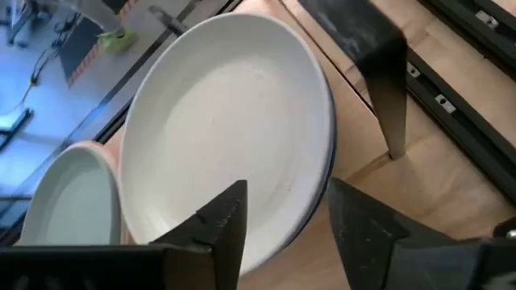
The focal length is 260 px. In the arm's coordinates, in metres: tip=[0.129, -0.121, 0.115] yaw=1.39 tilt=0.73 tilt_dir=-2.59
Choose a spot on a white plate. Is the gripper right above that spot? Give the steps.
White plate: pixel (230, 120)
Going straight down, the gripper lands at: (358, 189)
Offset right in the picture ≈ -0.087 m
Offset up in the picture ≈ 0.056 m
Picture right, in the arm's axes = (cos(yaw), sin(yaw)) = (cos(1.39), sin(1.39)) = (0.180, 0.984)
Picture up, in the arm's axes = (-sin(yaw), cos(yaw)) = (-0.984, 0.180)
Move = offset right × picture right + offset up × picture up = -0.087 × (0.180, 0.984) + 0.056 × (-0.984, 0.180) = (-0.071, -0.076) m
Target = tip + move = (0.129, -0.121) + (-0.071, -0.076) = (0.058, -0.197) m
Length of the move = √((-0.071)² + (-0.076)²) = 0.104 m
Lined up (within 0.02 m)? 0.104 ≥ 0.02, so no
